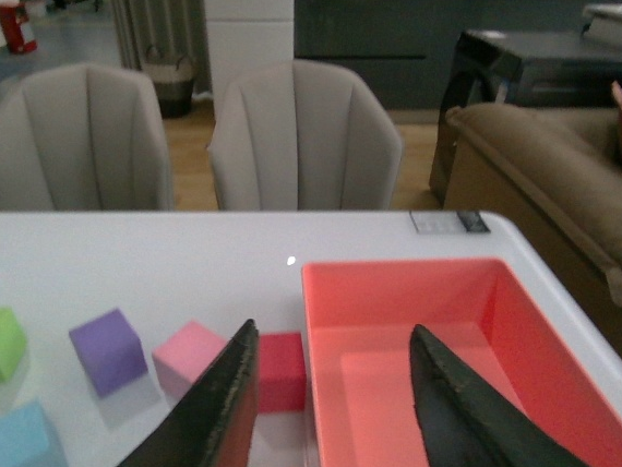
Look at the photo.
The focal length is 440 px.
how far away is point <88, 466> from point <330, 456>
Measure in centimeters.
~22.6 cm
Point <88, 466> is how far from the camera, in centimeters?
~39.3 cm
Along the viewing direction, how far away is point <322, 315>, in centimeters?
~53.3 cm
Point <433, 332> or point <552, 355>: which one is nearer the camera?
point <552, 355>
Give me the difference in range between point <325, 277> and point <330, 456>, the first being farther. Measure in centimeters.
~9.5 cm
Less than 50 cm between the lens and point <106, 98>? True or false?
false
